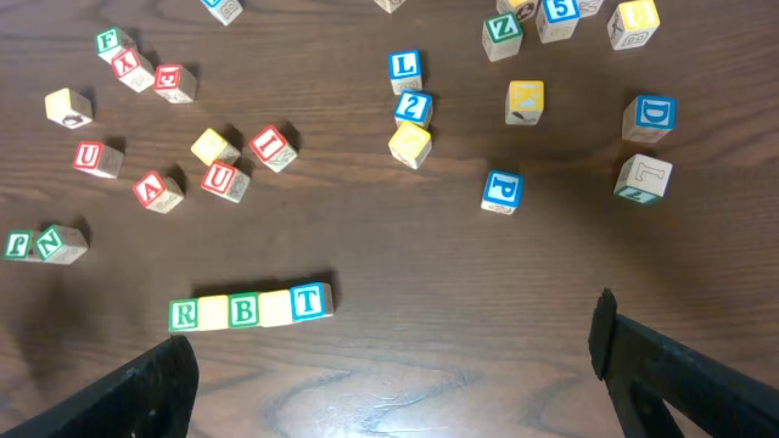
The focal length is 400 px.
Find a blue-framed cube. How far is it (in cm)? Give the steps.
Position in the image: (502, 198)
Edges: (498, 212), (506, 173)
Size in pixels = √((506 - 498)² + (212 - 173)²) = 40 px
True size ≈ 3.6 cm
Distance from the camera = focal length × true size / size in pixels = 400 × 3.6 / 40 = 36.0 cm
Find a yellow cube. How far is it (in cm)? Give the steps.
Position in the image: (409, 144)
Edges: (395, 134), (427, 155)
Size in pixels = √((427 - 395)² + (155 - 134)²) = 38 px
True size ≈ 3.6 cm
Distance from the camera = focal length × true size / size in pixels = 400 × 3.6 / 38 = 37.9 cm
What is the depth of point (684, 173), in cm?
35.5
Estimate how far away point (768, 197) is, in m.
0.340
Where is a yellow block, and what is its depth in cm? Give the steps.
Position in the image: (274, 299)
Edges: (274, 292), (276, 326)
Size in pixels = √((276 - 274)² + (326 - 292)²) = 34 px
True size ≈ 3.0 cm
Distance from the camera = focal length × true size / size in pixels = 400 × 3.0 / 34 = 35.3 cm
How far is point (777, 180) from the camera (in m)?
0.342
